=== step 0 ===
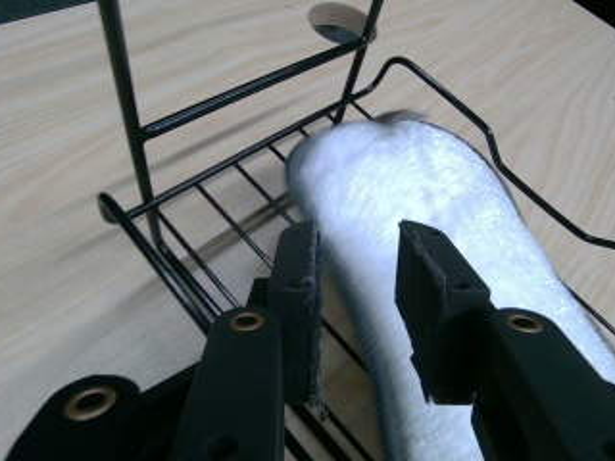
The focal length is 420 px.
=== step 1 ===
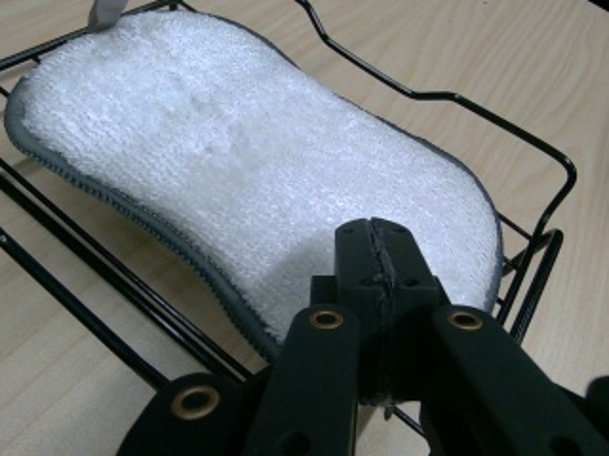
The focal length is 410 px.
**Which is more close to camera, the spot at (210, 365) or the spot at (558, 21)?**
the spot at (210, 365)

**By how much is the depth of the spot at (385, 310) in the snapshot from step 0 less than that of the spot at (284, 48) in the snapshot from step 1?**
103 mm

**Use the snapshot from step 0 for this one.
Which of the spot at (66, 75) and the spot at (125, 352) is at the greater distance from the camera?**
the spot at (66, 75)

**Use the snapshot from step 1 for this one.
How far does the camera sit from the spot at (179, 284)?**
157 mm

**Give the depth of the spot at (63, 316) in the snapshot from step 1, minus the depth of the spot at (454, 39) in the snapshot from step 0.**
-167 mm

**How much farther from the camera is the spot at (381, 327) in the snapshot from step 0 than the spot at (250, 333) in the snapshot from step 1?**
46 mm

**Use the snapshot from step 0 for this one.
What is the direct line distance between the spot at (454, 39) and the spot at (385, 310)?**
256 mm

